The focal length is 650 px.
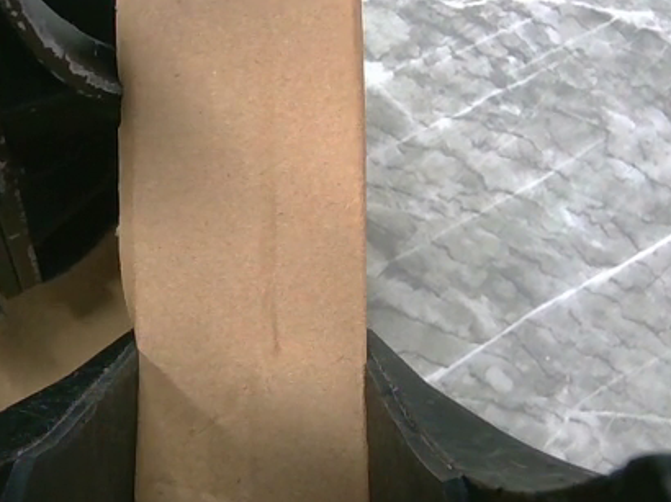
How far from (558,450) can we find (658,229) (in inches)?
3.43

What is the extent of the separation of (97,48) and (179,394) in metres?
0.07

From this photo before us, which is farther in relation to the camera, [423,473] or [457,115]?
[457,115]

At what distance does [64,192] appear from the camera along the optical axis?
0.14 metres

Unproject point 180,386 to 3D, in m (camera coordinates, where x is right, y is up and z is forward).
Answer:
(-0.029, -0.026, 0.120)

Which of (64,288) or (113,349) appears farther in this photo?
(64,288)

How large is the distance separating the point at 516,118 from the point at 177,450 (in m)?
0.17

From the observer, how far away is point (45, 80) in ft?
0.34

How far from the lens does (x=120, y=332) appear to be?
19.8cm

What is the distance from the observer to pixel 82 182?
5.67 inches

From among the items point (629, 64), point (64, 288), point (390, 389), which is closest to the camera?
point (390, 389)

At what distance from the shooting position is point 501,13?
24.1 cm

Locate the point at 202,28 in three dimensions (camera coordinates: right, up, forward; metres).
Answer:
(-0.026, 0.043, 0.124)

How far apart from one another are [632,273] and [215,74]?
17.6 centimetres

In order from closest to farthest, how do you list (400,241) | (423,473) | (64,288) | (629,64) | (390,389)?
(423,473) < (390,389) < (64,288) < (400,241) < (629,64)

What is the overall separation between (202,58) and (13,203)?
0.147ft

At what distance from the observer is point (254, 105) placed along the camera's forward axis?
124 millimetres

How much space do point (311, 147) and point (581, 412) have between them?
0.15 meters

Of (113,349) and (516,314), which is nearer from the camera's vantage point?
(113,349)

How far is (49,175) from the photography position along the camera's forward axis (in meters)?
0.14

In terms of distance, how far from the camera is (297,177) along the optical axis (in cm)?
12.3

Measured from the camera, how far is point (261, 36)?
125mm

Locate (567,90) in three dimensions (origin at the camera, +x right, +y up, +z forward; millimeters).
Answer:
(83, 58, 242)
